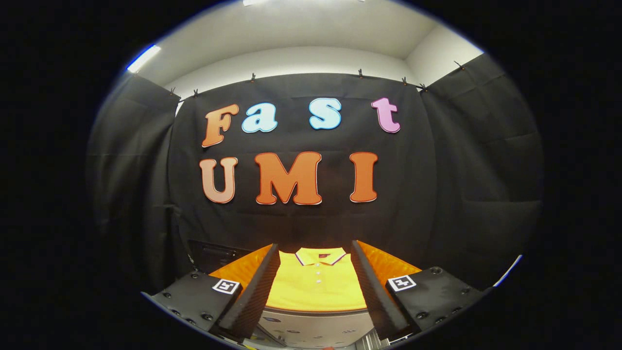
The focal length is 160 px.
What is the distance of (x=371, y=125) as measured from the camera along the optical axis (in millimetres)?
871

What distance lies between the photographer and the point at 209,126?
885 mm

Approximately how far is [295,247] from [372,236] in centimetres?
47.5

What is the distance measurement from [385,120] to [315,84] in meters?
0.547

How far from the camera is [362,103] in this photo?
0.884 metres

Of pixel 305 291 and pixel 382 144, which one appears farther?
pixel 382 144

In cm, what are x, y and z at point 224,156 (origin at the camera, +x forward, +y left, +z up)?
(87.1, 57.9, 15.3)

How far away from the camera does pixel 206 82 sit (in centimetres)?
92.9

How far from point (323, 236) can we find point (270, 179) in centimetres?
48.6

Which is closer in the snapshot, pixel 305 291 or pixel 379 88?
pixel 305 291

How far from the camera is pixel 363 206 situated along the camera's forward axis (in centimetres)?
85.4

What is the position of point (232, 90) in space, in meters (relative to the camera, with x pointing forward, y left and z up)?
(0.901, 0.647, 0.778)

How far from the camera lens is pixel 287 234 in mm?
856

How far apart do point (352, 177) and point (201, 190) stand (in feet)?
3.274

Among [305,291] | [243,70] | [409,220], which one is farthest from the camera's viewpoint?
[243,70]

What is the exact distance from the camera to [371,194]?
85.4 cm

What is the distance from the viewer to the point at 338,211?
2.806 ft
